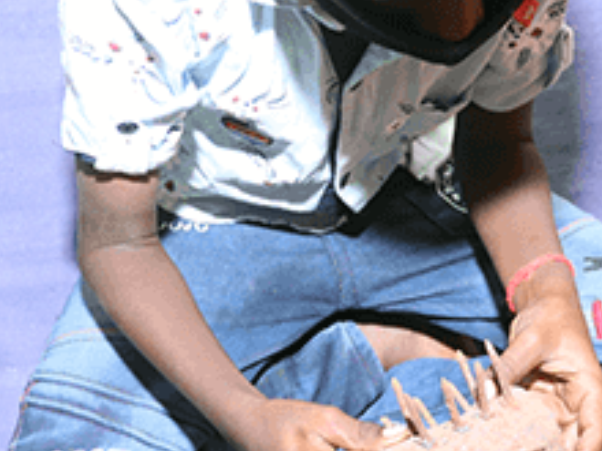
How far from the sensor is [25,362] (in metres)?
1.32

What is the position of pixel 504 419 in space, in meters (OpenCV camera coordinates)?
(0.15, 0.15, 0.87)

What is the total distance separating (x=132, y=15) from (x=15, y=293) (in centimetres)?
60

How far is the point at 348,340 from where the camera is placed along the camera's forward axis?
117cm

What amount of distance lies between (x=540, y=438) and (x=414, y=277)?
12.9 inches

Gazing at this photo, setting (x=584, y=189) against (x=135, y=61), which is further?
(x=584, y=189)

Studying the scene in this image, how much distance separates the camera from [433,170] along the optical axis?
3.72ft

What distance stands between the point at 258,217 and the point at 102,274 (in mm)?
198

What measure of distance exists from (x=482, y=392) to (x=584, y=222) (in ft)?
1.18

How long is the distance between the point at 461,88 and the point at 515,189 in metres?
0.14

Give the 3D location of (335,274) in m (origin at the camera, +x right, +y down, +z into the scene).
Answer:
(0.03, 0.05, 1.14)

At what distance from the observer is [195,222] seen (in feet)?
3.74

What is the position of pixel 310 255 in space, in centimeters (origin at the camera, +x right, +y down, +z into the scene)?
(1, 3, 114)

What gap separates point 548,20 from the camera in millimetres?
912

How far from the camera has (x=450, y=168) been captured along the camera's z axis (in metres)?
1.14

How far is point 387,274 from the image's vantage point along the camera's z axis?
1153mm

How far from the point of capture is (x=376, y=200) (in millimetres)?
1165

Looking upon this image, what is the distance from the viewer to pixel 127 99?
856 millimetres

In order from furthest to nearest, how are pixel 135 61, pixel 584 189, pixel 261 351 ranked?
pixel 584 189, pixel 261 351, pixel 135 61

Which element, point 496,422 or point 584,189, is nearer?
point 496,422

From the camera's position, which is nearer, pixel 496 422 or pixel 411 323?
pixel 496 422

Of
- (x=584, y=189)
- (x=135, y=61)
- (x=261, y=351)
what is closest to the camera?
(x=135, y=61)

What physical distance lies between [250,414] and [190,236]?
258mm
